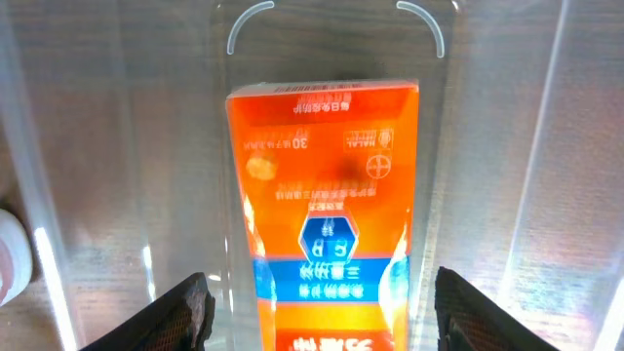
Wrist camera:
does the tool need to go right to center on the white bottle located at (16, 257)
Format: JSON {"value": false}
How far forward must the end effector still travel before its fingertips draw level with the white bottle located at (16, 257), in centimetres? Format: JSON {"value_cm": 7.8}
